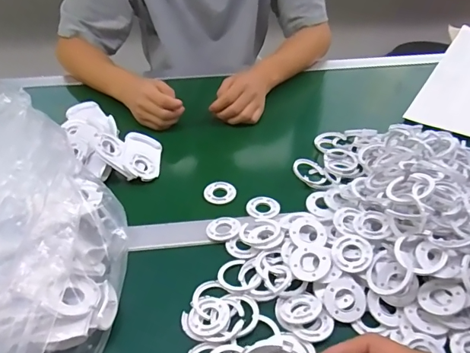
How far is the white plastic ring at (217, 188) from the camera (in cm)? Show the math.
Endpoints: (202, 193), (236, 193)
Actual size ≈ 4.8 cm
Size in pixels = 236 - 202 = 34 px
Focal length ≈ 430 px
Distance = focal length × actual size / size in pixels = 430 × 4.8 / 34 = 60.7 cm
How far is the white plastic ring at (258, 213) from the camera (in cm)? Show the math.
Endpoints: (245, 207), (280, 207)
Actual size ≈ 4.7 cm
Size in pixels = 280 - 245 = 35 px
Distance = focal length × actual size / size in pixels = 430 × 4.7 / 35 = 57.7 cm
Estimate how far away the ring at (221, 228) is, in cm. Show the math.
Endpoints: (205, 228), (240, 228)
Actual size ≈ 4.4 cm
Size in pixels = 240 - 205 = 35 px
Distance = focal length × actual size / size in pixels = 430 × 4.4 / 35 = 54.1 cm
